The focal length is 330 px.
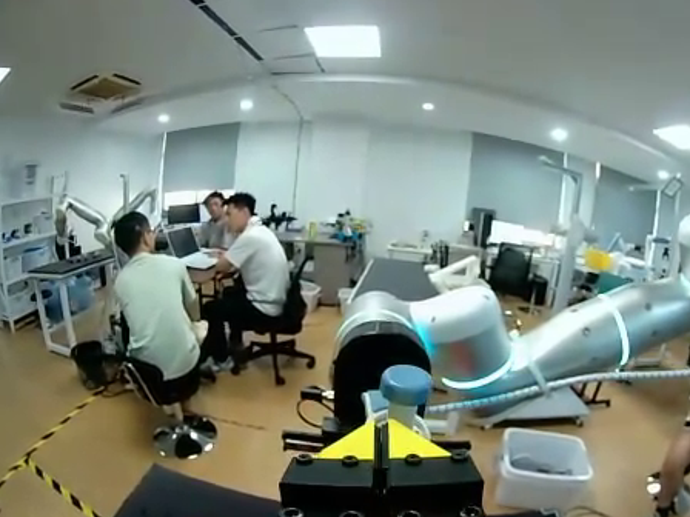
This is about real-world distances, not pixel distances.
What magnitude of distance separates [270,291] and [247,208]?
565 mm

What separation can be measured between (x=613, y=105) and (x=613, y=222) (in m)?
3.027

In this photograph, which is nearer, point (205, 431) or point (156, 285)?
point (156, 285)

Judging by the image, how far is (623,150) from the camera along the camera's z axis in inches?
123.89

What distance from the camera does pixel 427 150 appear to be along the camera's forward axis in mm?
4720

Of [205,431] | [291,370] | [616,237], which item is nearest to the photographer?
[205,431]

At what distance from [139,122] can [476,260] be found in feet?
16.727

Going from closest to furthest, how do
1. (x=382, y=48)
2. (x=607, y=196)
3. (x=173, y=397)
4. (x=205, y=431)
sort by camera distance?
(x=173, y=397) → (x=205, y=431) → (x=382, y=48) → (x=607, y=196)

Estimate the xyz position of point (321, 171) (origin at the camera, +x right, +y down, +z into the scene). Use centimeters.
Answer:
(-36.9, -130.5, 477.2)

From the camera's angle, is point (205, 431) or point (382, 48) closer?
point (205, 431)

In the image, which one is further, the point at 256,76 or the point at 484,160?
the point at 484,160

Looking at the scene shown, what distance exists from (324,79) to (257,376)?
292.4 centimetres

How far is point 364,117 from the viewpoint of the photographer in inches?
179.46

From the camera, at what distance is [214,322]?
6.836ft

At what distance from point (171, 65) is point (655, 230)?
7673mm

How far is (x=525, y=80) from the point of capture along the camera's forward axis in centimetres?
253.3

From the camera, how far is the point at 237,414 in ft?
5.487

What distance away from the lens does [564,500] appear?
86.1cm

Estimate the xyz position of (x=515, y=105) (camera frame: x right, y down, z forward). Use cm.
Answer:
(184.1, -181.5, 305.6)

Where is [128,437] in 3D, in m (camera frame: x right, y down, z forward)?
(-1.234, 0.914, 1.307)

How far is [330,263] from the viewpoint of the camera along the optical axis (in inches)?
143.05

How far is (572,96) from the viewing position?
2478 mm

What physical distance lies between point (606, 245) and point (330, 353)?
5140 mm
